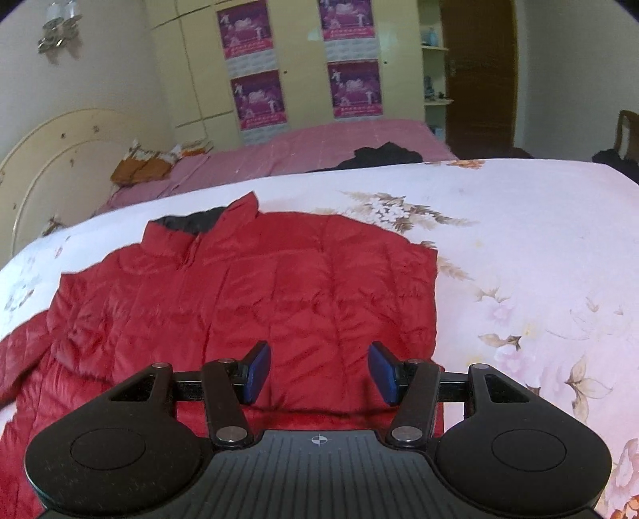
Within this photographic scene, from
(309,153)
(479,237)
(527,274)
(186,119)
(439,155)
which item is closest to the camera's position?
(527,274)

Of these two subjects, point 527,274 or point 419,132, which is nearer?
point 527,274

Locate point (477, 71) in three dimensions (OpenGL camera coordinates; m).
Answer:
(1.444, 1.924, -1.993)

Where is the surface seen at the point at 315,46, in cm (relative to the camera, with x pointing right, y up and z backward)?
(-5.3, 170.9, -171.6)

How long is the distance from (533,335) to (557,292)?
7.2 cm

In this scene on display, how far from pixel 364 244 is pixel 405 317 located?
0.106 meters

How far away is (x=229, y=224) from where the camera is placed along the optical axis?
37.5 cm

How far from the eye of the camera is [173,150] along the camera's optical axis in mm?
1909

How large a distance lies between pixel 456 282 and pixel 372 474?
25.7cm

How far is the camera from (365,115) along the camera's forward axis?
2.088 m

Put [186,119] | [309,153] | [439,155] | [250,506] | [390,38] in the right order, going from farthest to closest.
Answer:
[186,119]
[390,38]
[309,153]
[439,155]
[250,506]

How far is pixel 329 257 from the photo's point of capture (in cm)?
31.2

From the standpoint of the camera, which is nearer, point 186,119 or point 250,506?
point 250,506

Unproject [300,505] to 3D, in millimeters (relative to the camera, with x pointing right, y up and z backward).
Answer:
(-4, -42, -43)

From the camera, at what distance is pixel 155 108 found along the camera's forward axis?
69.99 inches

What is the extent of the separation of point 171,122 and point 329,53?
4.593 ft

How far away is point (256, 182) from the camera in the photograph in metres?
0.498

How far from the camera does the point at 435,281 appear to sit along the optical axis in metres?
0.279

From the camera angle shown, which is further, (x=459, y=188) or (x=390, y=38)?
(x=390, y=38)

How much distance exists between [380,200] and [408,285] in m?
0.185

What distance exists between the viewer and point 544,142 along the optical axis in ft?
6.575

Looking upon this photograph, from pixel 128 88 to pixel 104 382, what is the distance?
7.187 ft

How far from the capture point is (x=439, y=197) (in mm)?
395
